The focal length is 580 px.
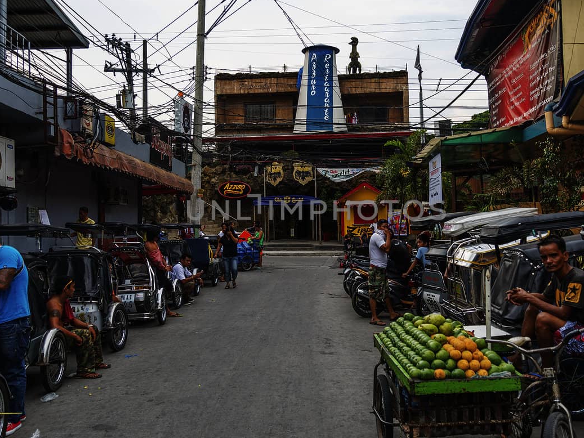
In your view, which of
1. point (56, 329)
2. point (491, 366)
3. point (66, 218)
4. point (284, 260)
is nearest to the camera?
point (491, 366)

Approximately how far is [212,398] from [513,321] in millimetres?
3665

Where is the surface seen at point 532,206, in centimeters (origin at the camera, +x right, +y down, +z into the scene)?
(642, -34, 1513)

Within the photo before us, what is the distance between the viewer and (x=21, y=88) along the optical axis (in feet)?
39.0

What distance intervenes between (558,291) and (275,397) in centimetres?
324

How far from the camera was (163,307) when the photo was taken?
11.9m

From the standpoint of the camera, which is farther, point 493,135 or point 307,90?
point 307,90

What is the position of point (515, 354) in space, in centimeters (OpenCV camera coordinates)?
(203, 123, 518)

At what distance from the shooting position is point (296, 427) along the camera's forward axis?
5572 millimetres

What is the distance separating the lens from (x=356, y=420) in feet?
19.0

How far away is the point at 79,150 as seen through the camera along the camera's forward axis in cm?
1316

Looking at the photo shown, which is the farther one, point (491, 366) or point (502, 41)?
point (502, 41)

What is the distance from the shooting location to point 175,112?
24.9 metres

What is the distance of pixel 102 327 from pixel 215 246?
12723mm

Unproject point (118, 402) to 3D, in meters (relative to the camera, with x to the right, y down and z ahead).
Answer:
(-1.95, 2.07, 6.62)

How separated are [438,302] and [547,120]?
484 cm

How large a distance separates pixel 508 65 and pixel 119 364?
44.5 ft

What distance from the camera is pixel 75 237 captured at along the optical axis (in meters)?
15.6

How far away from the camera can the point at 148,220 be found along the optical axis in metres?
30.8

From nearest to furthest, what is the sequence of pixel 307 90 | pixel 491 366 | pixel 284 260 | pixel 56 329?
1. pixel 491 366
2. pixel 56 329
3. pixel 284 260
4. pixel 307 90

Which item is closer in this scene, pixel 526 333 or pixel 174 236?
pixel 526 333

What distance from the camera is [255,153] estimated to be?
34069 mm

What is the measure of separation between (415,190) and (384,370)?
19.5 m
